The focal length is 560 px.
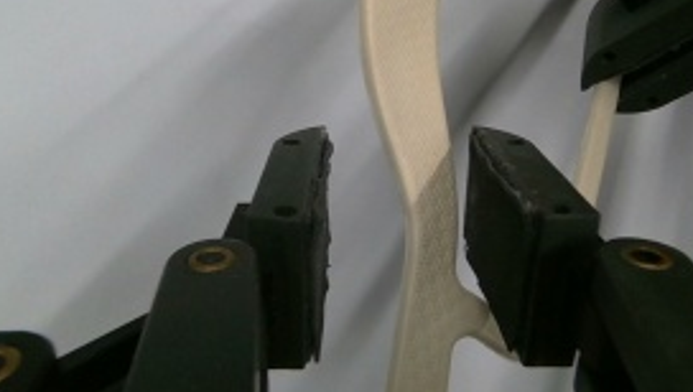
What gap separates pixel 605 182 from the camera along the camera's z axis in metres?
0.195

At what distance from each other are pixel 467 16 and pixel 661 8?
0.099 m

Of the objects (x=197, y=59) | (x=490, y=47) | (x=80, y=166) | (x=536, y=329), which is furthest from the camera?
(x=490, y=47)

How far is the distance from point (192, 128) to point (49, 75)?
0.139 feet

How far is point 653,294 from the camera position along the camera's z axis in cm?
6.5

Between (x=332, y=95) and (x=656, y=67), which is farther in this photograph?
(x=332, y=95)

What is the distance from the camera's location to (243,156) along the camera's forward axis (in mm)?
164

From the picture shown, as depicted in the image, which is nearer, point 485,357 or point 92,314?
point 92,314

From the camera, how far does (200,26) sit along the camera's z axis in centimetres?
17.6

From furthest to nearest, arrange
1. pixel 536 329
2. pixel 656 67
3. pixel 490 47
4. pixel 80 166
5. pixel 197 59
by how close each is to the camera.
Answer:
pixel 490 47 → pixel 197 59 → pixel 80 166 → pixel 656 67 → pixel 536 329

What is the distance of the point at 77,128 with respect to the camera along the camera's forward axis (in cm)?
15.5

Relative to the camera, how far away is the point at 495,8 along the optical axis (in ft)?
0.695

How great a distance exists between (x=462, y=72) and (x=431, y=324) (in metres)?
0.127

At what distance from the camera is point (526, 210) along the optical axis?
7.9 centimetres

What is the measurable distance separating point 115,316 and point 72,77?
70mm

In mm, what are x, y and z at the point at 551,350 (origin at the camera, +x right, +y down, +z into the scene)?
(31, 23, 83)

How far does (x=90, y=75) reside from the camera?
16.2 cm

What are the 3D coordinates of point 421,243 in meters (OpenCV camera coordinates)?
(0.013, 0.008, 0.093)

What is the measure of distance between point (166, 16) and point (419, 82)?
112 millimetres

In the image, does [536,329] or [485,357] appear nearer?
[536,329]

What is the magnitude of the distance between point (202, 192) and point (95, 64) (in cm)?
5.0

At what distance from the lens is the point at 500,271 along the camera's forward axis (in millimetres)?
89

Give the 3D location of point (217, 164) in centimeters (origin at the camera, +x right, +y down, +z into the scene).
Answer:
(-3.7, -0.9, 16.2)
